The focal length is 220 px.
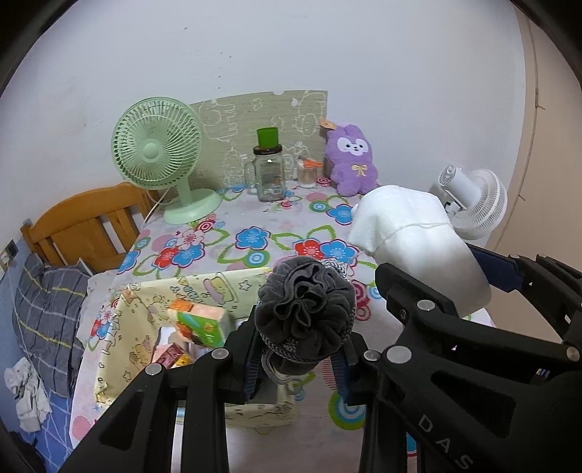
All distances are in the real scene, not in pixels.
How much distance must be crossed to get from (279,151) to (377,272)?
1.512 feet

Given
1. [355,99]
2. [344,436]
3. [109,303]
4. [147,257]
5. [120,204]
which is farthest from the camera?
[120,204]

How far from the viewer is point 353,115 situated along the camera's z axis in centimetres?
56.0

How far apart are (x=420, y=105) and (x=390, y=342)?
28.93 inches

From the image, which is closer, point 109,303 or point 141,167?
point 109,303

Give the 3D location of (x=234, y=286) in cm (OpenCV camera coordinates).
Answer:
(-6.6, 3.6, 24.3)

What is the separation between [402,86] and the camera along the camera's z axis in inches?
19.45

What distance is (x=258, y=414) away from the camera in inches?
5.08

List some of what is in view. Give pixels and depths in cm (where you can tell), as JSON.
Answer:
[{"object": "yellow cartoon-print fabric box", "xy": [120, 328], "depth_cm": 18.8}, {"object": "tissue pack", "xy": [200, 324], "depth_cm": 21.3}, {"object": "green desk fan", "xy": [160, 156], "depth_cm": 35.9}, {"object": "glass jar", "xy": [269, 175]}]

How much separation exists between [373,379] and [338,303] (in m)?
0.03

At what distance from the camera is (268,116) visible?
1.773ft

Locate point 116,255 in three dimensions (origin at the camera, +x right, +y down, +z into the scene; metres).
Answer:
(-0.727, 0.004, 0.708)

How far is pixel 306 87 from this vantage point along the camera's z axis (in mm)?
495

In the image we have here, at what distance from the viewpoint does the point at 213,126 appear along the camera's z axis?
1.742 feet

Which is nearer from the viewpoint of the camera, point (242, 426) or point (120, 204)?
point (242, 426)

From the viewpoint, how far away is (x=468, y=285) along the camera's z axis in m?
0.09

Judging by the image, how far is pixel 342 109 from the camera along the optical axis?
546 millimetres

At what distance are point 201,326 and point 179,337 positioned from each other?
6.9 centimetres
